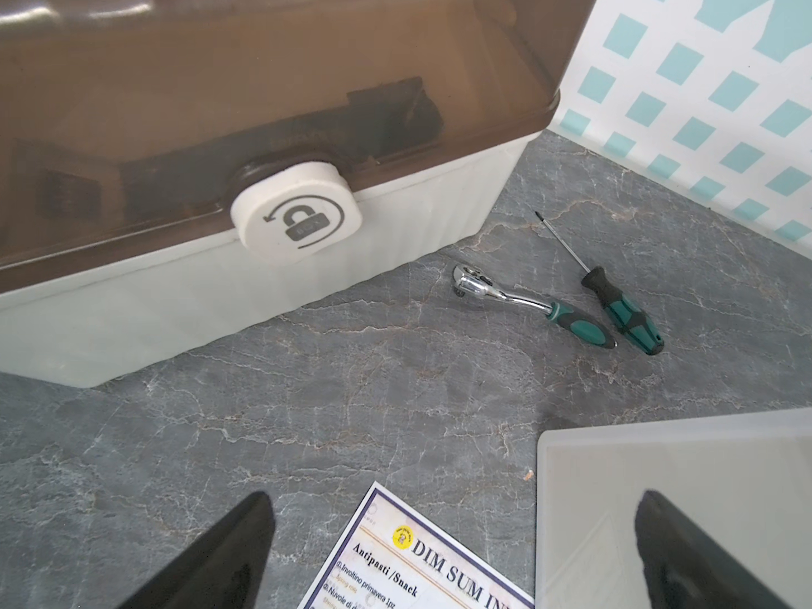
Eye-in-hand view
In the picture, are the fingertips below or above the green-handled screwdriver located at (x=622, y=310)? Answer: below
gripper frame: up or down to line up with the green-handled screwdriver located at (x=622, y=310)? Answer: down
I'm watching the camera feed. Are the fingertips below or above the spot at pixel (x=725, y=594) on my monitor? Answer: above
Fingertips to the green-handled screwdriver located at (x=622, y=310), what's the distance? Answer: 0.282 metres
